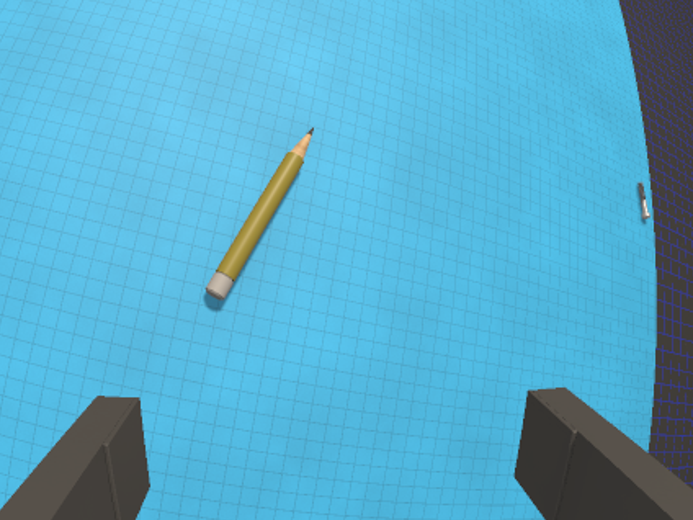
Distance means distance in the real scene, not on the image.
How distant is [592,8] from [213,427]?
0.508m

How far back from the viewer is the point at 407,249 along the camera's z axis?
309 mm

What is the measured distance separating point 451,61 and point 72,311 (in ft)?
0.978

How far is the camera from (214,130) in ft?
0.920

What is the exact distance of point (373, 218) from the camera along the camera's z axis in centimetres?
30.5

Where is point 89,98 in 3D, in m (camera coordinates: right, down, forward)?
(-0.141, -0.090, 0.257)

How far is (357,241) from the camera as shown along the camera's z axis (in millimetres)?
298

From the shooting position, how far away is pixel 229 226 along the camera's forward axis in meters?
0.272

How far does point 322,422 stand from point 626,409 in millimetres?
244

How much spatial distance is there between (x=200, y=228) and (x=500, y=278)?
0.621 feet

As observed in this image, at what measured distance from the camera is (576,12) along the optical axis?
17.36 inches

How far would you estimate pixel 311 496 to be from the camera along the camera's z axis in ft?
0.842

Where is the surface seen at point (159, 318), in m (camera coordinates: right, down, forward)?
(-0.092, 0.029, 0.248)

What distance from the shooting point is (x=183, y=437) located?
24.0 cm

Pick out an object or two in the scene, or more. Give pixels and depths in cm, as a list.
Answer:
- pen (257, 221): 26.7 cm
- bolt (643, 201): 40.2 cm
